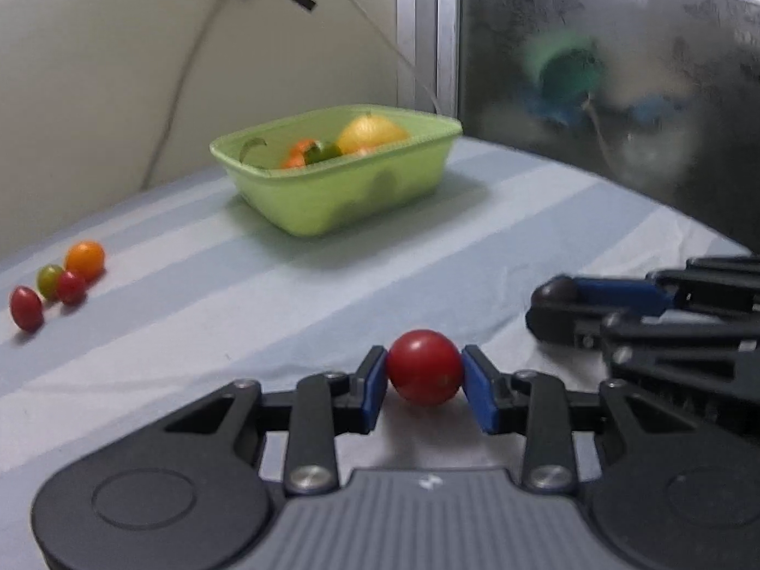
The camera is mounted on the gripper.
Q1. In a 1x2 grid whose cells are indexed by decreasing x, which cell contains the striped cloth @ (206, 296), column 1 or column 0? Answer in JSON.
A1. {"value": "column 1"}

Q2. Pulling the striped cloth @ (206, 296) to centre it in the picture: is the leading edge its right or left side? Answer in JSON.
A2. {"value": "right"}

